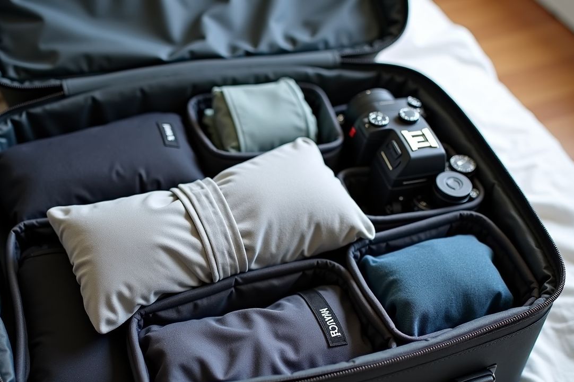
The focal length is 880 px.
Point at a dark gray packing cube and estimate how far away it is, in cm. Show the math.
Position in the image: (254, 328)
Edge pixels: (130, 350), (367, 311)
Span in pixels = √((367 − 130)² + (350 − 311)²) = 240 px
Actual span ≈ 19.8 cm
Depth = focal length × actual span / span in pixels = 880 × 19.8 / 240 = 72.6 cm
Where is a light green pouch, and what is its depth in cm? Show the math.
Position in the image: (259, 116)
Edge pixels: (203, 122), (310, 112)
Span in pixels = √((310 − 203)² + (122 − 112)²) = 107 px
Actual span ≈ 10.4 cm
Depth = focal length × actual span / span in pixels = 880 × 10.4 / 107 = 85.5 cm
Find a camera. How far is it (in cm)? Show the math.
Position in the image: (405, 155)
Edge pixels: (351, 99), (450, 205)
Span in pixels = √((450 − 351)² + (205 − 99)²) = 145 px
Actual span ≈ 13.6 cm
Depth = focal length × actual span / span in pixels = 880 × 13.6 / 145 = 82.5 cm
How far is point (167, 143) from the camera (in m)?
0.831
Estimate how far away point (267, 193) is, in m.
0.757
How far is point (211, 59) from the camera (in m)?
0.900
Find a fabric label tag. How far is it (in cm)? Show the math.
Position in the image: (325, 318)
Edge pixels: (308, 289), (341, 345)
Span in pixels = √((341 − 308)² + (345 − 289)²) = 65 px
Actual span ≈ 5.4 cm
Depth = focal length × actual span / span in pixels = 880 × 5.4 / 65 = 73.1 cm
